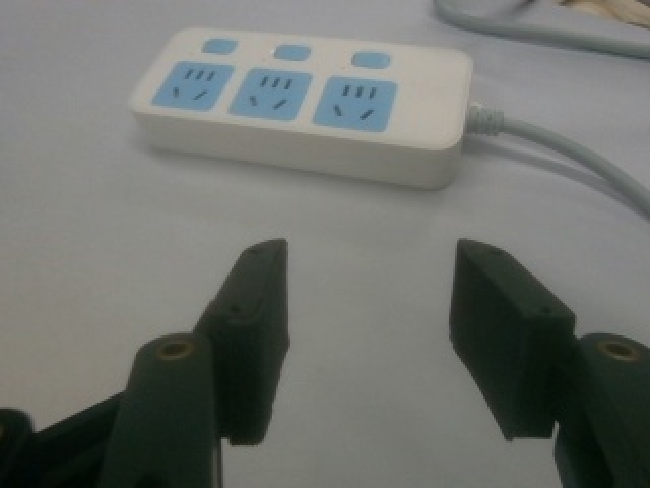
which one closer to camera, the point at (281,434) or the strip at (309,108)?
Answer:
The point at (281,434), I think.
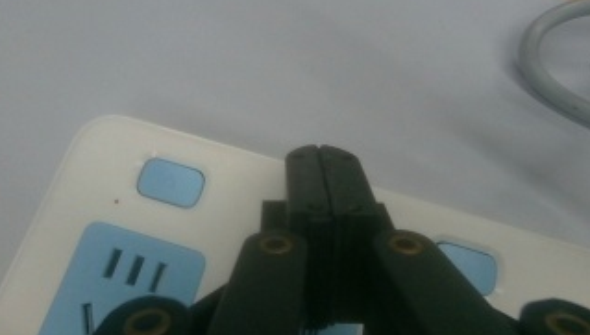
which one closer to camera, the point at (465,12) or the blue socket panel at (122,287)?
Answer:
The blue socket panel at (122,287), I think.
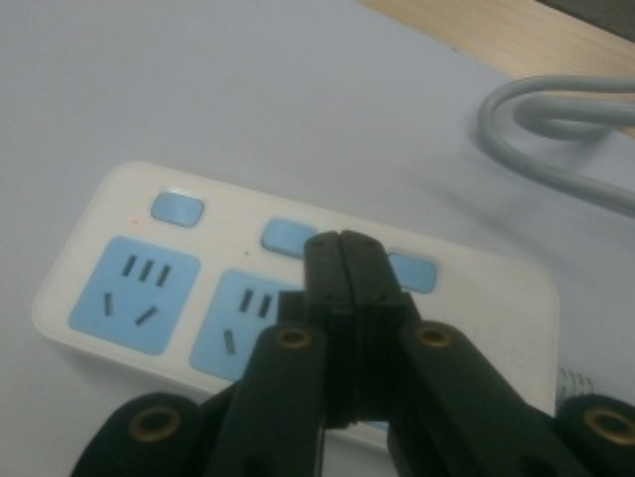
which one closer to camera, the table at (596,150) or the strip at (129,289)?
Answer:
The strip, I think.
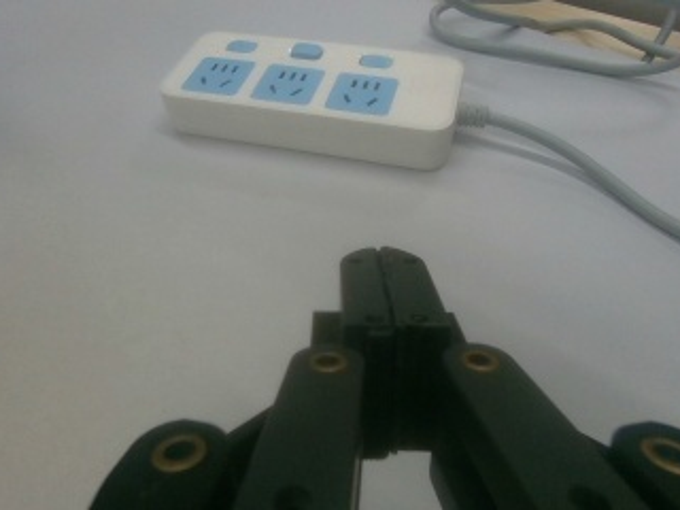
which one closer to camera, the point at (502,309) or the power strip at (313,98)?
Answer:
The point at (502,309), I think.
